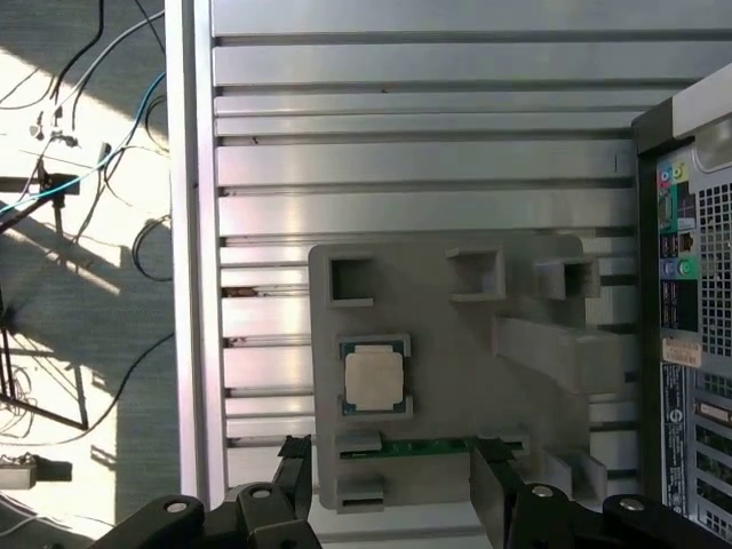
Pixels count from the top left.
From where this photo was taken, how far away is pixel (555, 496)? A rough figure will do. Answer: 10 cm
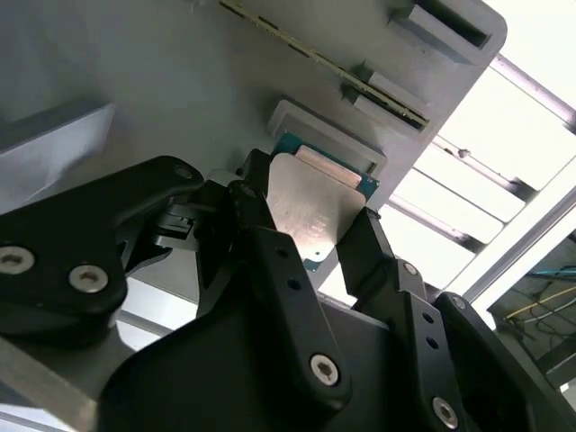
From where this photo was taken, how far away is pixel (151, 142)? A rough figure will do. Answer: 17 cm
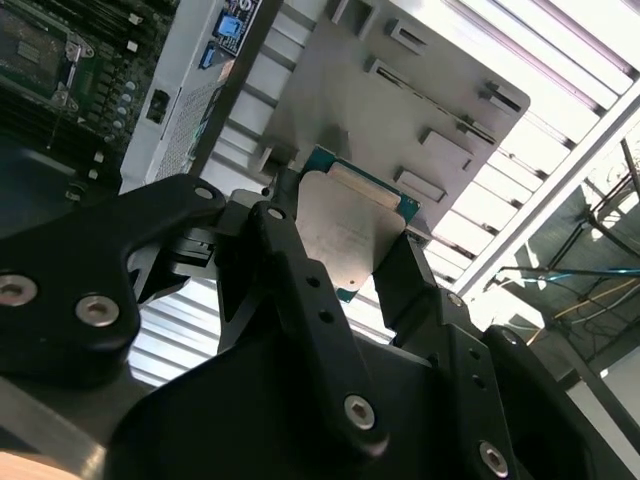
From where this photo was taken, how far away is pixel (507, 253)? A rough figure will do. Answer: 47 cm
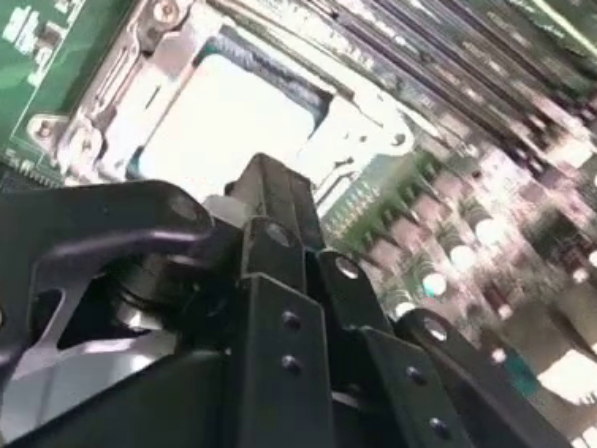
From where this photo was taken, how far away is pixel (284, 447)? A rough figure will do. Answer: 7 cm
